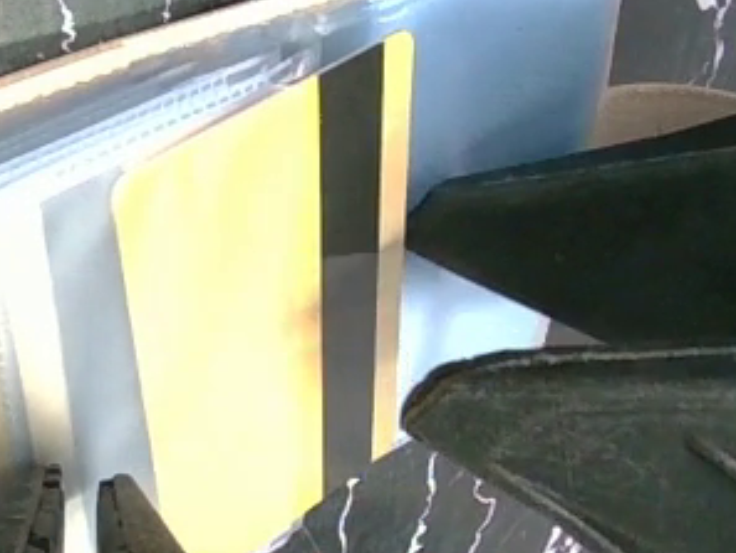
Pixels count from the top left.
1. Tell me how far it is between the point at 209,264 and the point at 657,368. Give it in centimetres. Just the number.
6
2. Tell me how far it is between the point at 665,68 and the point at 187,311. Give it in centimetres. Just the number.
13
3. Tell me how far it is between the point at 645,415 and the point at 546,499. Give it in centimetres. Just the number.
2
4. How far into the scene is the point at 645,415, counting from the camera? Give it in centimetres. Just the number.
15
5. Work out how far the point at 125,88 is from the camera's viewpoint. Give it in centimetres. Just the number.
14
